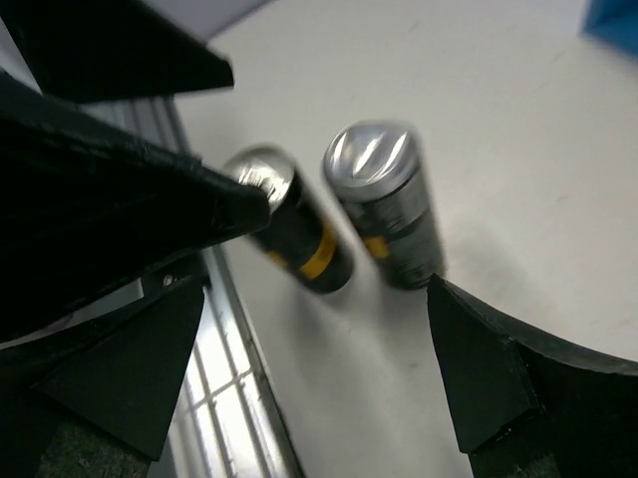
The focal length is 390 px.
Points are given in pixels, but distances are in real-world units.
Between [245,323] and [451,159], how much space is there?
0.807ft

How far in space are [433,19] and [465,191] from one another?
253mm

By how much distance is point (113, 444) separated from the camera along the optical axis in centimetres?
8.9

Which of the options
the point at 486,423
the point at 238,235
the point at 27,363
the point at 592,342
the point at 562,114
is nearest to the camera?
the point at 27,363

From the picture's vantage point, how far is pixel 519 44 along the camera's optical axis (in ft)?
1.351

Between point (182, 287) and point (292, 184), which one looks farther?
point (292, 184)

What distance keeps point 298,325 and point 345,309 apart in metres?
0.044

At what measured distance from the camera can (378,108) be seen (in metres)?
0.432

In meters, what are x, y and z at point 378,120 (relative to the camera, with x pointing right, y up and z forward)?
(0.055, 0.125, 0.423)

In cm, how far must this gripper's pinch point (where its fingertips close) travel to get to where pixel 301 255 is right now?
12.2

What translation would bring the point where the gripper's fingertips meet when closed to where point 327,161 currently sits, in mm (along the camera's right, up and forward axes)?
(5, 61, 76)

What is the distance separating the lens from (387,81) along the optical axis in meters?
0.447

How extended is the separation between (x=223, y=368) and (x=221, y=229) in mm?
267

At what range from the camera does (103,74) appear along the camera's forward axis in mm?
160

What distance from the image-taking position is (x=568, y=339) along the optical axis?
0.275 metres

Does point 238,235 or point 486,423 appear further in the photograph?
point 238,235

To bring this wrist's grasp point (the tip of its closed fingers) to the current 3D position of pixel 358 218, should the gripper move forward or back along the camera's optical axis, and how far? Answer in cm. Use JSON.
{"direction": "forward", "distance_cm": 8.0}

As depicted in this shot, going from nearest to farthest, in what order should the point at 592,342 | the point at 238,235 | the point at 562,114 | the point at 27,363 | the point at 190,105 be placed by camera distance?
the point at 27,363, the point at 238,235, the point at 592,342, the point at 562,114, the point at 190,105

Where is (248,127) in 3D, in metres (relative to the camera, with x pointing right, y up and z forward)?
(-0.097, 0.134, 0.483)

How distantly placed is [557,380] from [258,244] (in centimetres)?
20.9

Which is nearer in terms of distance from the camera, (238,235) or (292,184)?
(238,235)

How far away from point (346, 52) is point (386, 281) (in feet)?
1.038

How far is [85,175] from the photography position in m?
0.085

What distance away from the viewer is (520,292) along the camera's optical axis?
0.980 ft

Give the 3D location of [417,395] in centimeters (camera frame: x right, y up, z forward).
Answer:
(6.6, -11.7, 28.8)

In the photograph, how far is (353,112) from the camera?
44.1cm

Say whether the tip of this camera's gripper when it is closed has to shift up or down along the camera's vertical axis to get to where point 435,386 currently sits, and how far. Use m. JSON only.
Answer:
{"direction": "down", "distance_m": 0.092}
